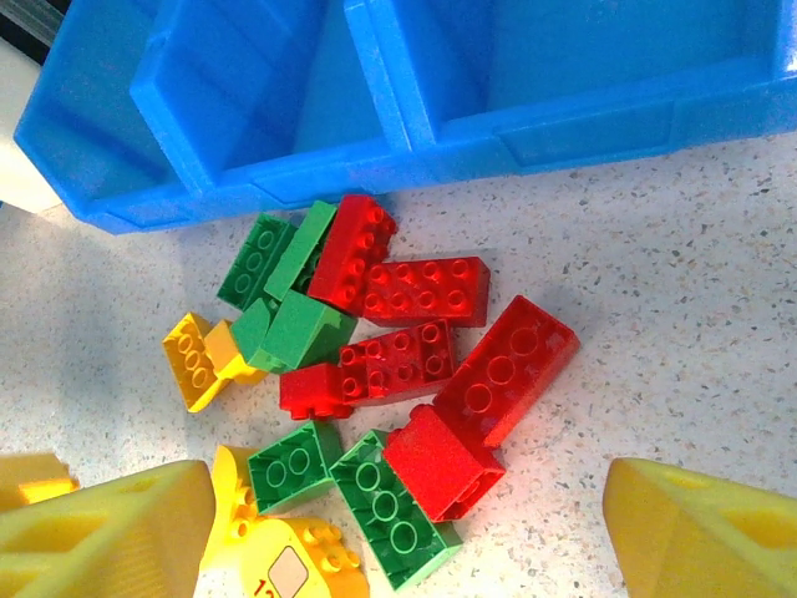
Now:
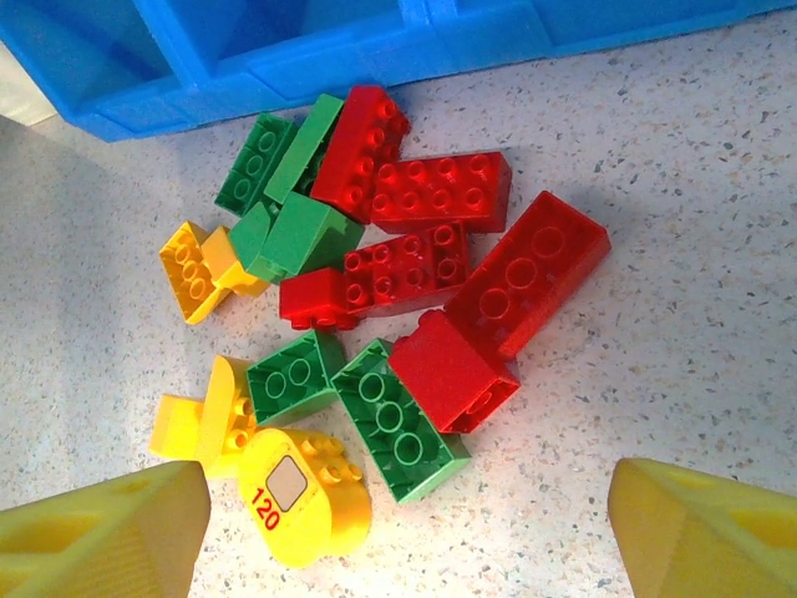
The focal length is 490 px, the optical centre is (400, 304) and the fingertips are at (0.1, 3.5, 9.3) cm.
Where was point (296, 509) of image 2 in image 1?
out of view
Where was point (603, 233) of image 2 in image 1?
[573, 332]
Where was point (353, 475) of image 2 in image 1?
[351, 562]
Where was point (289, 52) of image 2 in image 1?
[288, 168]
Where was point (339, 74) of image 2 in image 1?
[332, 184]
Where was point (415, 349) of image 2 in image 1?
[407, 441]
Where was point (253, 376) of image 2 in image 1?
[254, 465]
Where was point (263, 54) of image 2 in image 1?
[264, 167]
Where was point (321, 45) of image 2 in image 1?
[317, 163]
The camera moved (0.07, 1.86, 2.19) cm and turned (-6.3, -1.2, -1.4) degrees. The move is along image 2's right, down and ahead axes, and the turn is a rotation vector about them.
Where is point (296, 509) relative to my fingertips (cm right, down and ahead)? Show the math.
In image 1: out of view, so can't triangulate
Depth ≈ 20.7 cm
Right of the camera = (x - centre x) * depth / focal length = (296 - 400) * 20.7 / 490 = -4.4 cm
Down from the camera = (y - centre y) * depth / focal length = (509 - 304) * 20.7 / 490 = 8.7 cm
Offset = (right, down, depth) - fingertips = (-4.4, 8.7, 20.7) - (0.1, 3.5, 9.3) = (-4.5, 5.2, 11.4) cm
Between the fingers? no
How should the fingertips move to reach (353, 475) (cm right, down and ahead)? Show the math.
In image 1: (351, 562)
Lens distortion: small, but the shift is too small to rely on once the turn is undone
Depth ≈ 22.2 cm
Right of the camera = (x - centre x) * depth / focal length = (353 - 400) * 22.2 / 490 = -2.1 cm
Down from the camera = (y - centre y) * depth / focal length = (475 - 304) * 22.2 / 490 = 7.7 cm
Offset = (right, down, depth) - fingertips = (-2.1, 7.7, 22.2) - (0.1, 3.5, 9.3) = (-2.2, 4.2, 12.9) cm
Between the fingers? no
